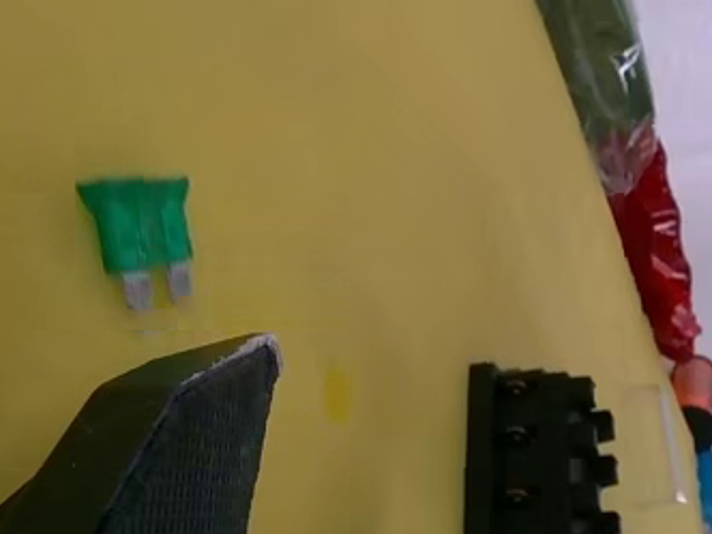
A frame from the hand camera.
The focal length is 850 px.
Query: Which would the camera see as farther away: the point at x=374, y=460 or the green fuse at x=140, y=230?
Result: The point at x=374, y=460 sits farther back.
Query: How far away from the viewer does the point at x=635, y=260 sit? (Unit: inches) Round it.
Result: Its depth is about 22 inches.
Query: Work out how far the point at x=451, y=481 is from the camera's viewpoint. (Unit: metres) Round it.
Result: Roughly 0.21 metres.
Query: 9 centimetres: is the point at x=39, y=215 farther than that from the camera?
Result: yes
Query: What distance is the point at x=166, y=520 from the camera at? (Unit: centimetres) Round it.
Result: Its depth is about 7 centimetres.
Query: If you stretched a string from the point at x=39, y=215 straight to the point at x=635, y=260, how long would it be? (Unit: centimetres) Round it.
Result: Close to 51 centimetres.
